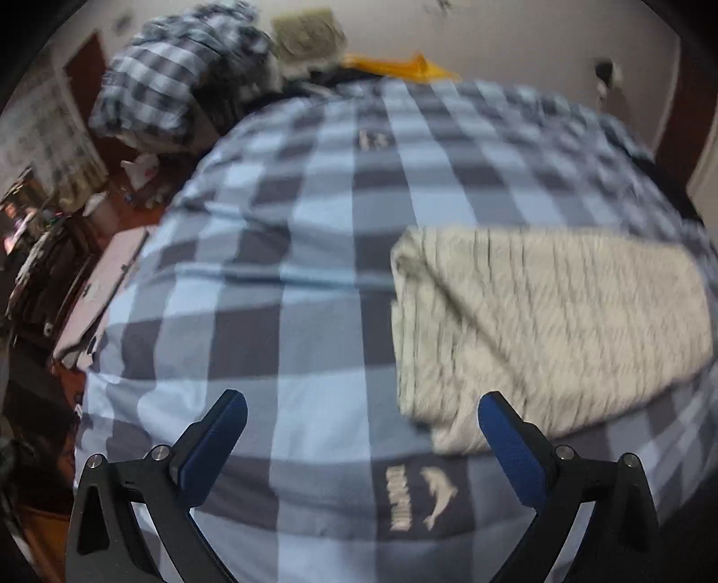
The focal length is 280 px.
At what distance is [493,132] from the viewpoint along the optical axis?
458 mm

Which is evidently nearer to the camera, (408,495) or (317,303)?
(408,495)

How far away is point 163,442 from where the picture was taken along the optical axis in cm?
19.5

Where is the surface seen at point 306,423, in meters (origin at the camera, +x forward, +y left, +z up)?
(0.211, 0.047, -0.093)

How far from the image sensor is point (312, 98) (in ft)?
2.037

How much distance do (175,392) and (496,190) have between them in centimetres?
48.4

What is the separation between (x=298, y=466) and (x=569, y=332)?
0.921 ft

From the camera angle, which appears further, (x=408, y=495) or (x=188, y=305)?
(x=188, y=305)

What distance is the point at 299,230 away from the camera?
31.3 centimetres

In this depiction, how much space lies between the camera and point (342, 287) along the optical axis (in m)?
0.275

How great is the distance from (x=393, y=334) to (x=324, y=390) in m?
0.076

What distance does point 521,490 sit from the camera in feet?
0.209

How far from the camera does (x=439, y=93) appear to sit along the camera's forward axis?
1.872 ft

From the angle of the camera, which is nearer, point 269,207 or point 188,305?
point 188,305

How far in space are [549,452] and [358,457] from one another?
16.2 cm

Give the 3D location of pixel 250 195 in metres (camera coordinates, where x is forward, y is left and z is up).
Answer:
(0.381, 0.178, 0.181)

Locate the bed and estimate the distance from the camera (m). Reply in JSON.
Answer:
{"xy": [314, 269], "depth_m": 0.284}

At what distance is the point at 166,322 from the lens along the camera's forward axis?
266mm
